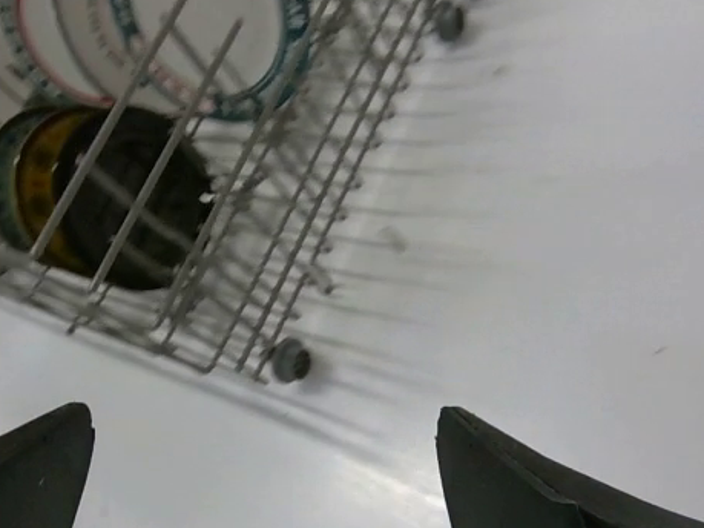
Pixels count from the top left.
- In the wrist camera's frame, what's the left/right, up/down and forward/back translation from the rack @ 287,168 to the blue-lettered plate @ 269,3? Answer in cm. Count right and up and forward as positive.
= -1.7, 15.5, 0.7
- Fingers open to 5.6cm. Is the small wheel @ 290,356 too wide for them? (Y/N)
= N
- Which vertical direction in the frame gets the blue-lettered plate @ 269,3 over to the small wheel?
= down
